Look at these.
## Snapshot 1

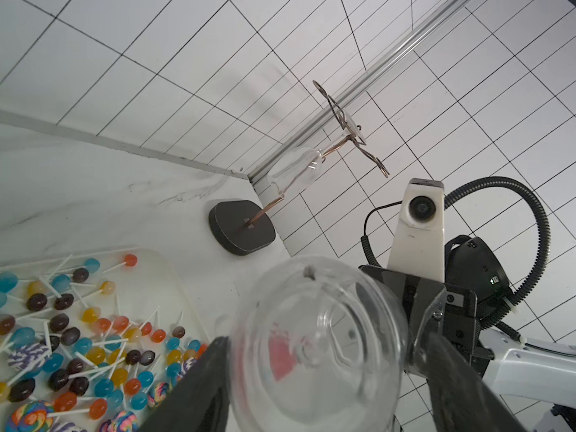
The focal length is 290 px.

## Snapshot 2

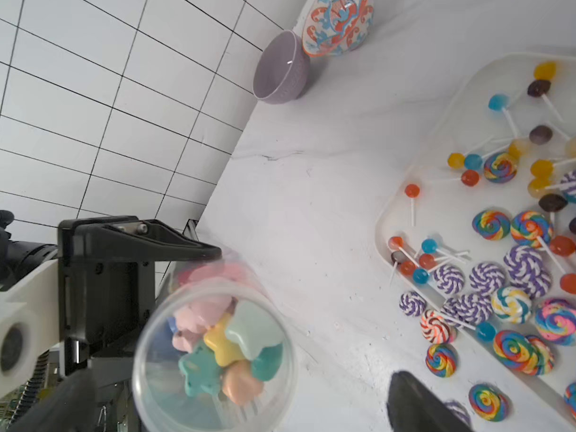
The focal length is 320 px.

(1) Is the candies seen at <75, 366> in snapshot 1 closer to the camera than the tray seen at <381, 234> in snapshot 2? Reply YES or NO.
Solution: YES
